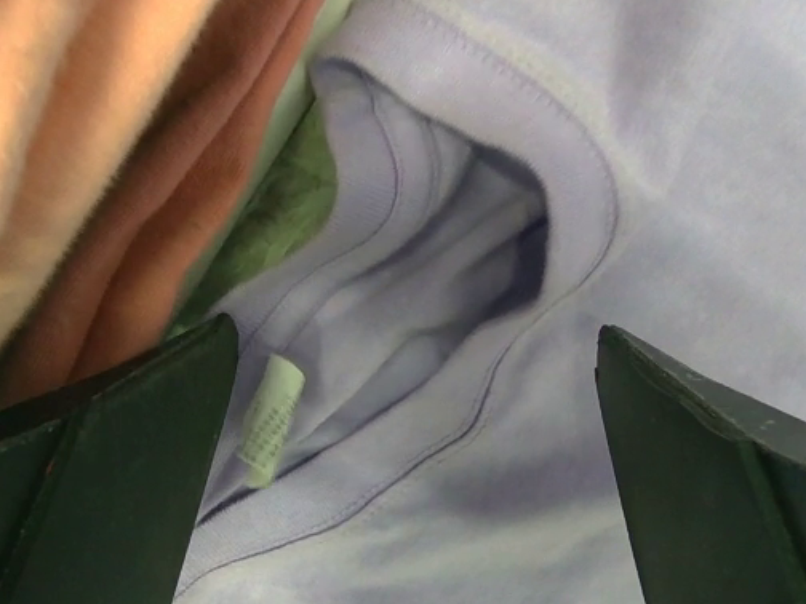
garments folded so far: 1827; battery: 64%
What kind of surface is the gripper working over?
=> It is over a pile of loosely laid fabric, with a patch of green showing beneath it.
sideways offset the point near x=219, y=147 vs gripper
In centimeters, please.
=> left: 3.6
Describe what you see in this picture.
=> A pale lavender garment with a ribbed, stitched neckline lies open and rumpled, with a small pale tag showing inside it. Folded orange and rust-coloured fabric sits at the upper left, next to a bit of green. Two dark gripper fingers reach in from the lower left and lower right.
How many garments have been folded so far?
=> 1827 garments
